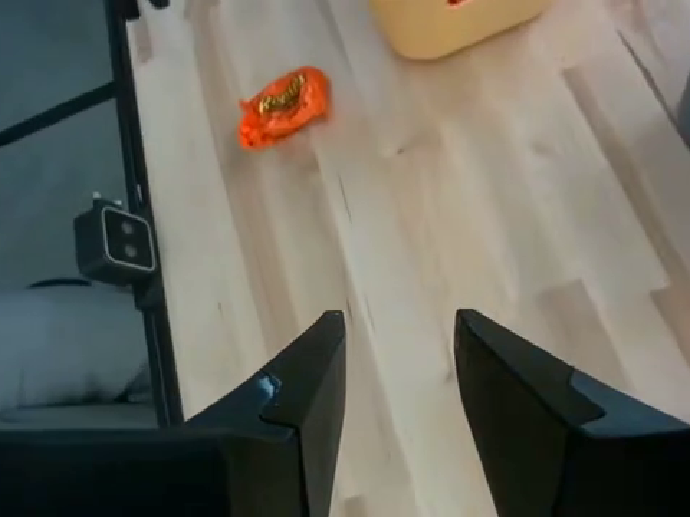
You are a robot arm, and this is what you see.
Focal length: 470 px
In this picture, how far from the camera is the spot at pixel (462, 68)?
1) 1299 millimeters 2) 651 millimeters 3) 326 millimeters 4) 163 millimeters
3
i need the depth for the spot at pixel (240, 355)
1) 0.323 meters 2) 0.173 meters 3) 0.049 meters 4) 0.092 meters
1
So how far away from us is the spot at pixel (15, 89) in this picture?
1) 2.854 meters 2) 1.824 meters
2
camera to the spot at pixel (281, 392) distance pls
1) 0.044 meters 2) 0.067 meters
2
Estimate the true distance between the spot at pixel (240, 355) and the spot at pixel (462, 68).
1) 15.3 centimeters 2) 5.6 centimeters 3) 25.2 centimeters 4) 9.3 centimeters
3
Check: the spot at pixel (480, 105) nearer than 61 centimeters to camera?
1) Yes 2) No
1
